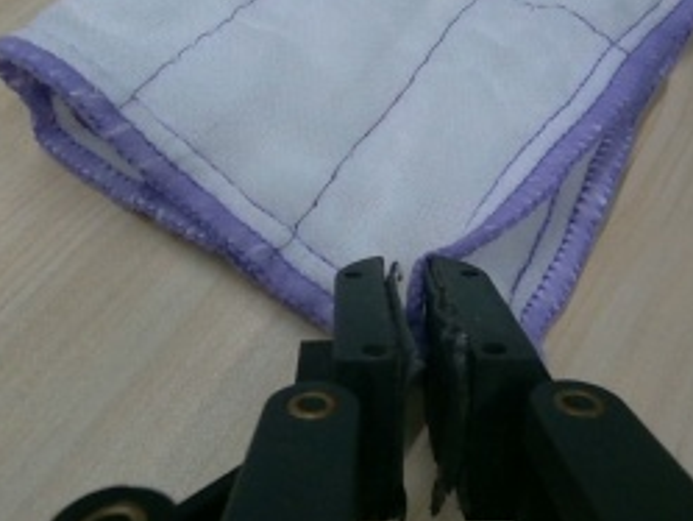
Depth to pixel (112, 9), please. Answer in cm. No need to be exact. 14 cm
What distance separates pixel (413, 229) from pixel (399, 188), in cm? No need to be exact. 1 cm
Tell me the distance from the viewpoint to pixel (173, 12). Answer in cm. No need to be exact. 15 cm
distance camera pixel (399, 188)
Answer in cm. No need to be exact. 12 cm
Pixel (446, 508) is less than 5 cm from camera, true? no
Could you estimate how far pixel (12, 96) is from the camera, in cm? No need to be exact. 15 cm
